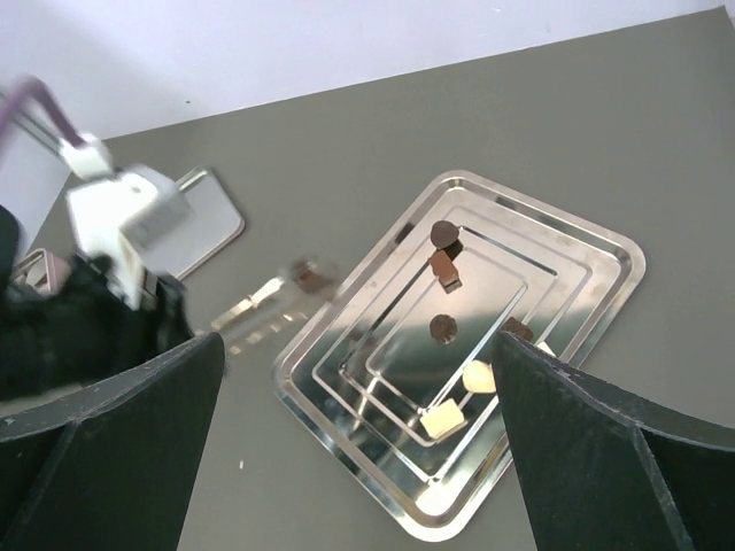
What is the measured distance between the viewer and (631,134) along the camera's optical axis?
515 millimetres

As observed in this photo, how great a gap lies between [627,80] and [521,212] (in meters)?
0.232

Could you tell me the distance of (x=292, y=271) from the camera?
0.580 meters

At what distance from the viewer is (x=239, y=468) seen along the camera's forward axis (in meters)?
0.472

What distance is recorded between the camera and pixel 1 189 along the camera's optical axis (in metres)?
0.825

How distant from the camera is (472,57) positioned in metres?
0.668

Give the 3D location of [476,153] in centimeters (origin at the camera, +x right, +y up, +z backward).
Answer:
(13.9, 16.2, -57.6)

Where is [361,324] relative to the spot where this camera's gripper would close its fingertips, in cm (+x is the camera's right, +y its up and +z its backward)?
(-0.3, -3.0, -35.9)

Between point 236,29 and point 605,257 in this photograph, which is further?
point 236,29

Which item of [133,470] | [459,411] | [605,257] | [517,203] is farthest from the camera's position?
[517,203]

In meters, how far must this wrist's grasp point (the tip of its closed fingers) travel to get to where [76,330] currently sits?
0.192

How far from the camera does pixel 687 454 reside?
61 mm

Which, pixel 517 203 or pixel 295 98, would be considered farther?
pixel 295 98

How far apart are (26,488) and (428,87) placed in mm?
696

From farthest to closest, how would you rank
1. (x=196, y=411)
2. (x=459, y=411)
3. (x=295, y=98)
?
1. (x=295, y=98)
2. (x=459, y=411)
3. (x=196, y=411)

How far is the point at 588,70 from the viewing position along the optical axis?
22.98 inches

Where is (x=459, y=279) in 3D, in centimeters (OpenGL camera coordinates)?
(10.2, 0.0, -49.6)

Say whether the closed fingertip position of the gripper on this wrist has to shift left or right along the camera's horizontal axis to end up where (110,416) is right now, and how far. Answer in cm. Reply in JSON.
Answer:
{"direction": "left", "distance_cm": 4.4}

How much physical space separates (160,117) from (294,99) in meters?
0.279

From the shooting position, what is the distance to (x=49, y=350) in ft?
0.786

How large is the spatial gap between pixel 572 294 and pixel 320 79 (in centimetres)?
52.6

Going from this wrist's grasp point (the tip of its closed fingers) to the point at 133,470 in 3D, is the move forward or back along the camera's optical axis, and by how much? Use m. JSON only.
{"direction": "back", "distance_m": 0.058}

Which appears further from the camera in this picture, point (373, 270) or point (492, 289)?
point (373, 270)

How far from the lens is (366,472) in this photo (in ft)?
1.384

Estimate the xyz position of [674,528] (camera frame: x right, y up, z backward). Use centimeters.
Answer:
(4.5, -3.6, -6.5)

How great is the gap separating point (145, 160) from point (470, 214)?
62.0cm

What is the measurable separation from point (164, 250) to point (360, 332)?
0.360 m
